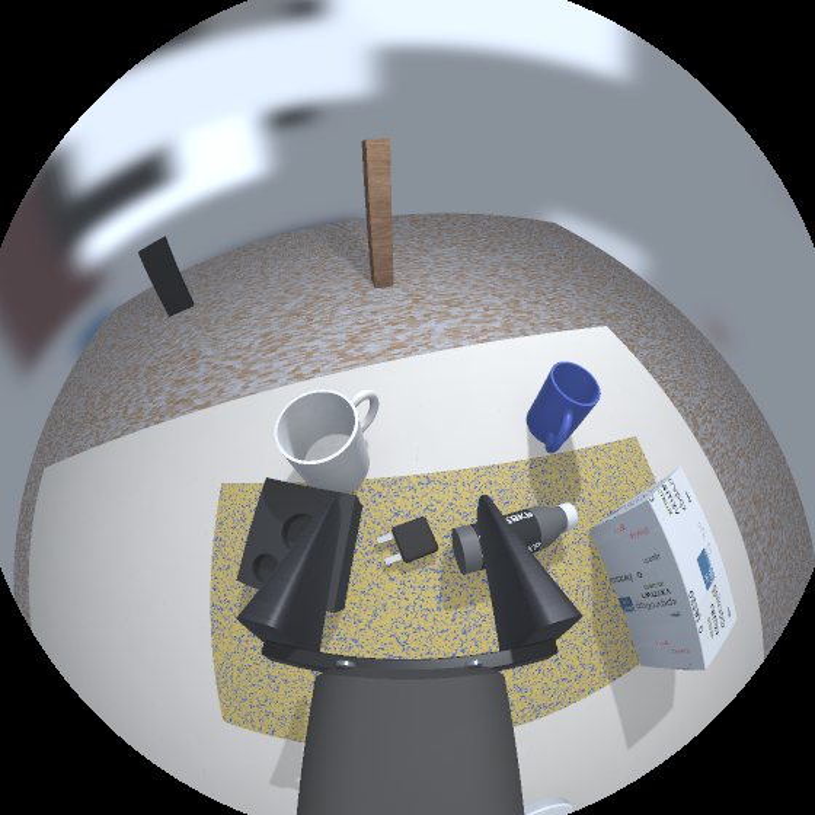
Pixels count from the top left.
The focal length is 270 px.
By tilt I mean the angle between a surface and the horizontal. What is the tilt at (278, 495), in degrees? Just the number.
0

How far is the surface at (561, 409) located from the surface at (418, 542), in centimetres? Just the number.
20.1

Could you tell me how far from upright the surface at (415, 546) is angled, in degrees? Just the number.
89

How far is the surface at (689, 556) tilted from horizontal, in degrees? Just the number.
0

